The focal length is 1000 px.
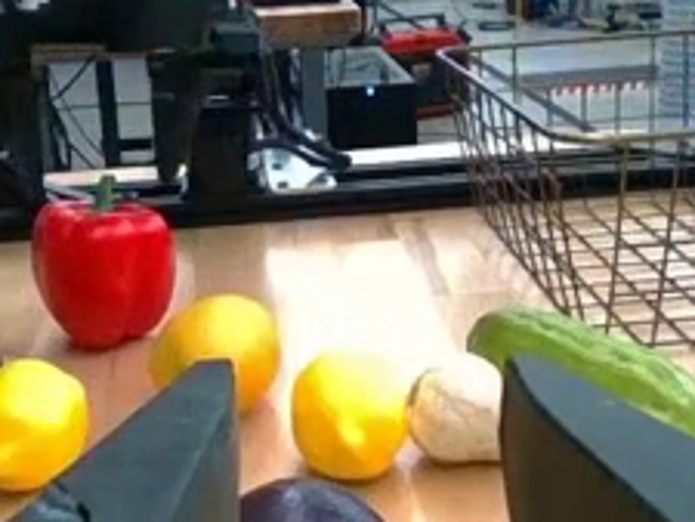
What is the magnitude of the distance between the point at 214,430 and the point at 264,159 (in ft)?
2.479

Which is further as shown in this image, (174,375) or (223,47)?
(223,47)

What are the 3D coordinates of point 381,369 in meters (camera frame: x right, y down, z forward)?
(0.014, 0.047, 0.441)

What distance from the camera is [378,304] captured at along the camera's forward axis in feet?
2.096

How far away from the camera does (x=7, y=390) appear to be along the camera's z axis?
1.401ft

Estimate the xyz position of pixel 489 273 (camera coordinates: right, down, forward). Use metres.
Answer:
(0.093, 0.008, 0.679)

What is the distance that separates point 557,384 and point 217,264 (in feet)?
2.061

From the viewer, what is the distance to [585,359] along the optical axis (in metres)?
0.449

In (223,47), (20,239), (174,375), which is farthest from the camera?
(20,239)

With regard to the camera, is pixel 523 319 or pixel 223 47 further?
pixel 223 47

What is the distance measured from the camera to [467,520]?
0.410 m

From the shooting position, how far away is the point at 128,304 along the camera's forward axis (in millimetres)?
553

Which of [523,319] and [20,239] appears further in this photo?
[20,239]

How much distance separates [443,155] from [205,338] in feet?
1.460

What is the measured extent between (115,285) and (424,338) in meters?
0.178

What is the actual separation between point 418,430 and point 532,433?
0.350 meters

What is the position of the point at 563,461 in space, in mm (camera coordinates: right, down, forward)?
(18, 17, 89)

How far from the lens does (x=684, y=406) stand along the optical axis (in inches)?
16.73

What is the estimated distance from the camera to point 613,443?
8.6cm

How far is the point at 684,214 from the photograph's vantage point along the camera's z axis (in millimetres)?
736

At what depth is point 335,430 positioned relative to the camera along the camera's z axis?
0.420 m

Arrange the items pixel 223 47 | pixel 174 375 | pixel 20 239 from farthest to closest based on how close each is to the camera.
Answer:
pixel 20 239 > pixel 223 47 > pixel 174 375

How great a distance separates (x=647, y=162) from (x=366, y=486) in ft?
1.565
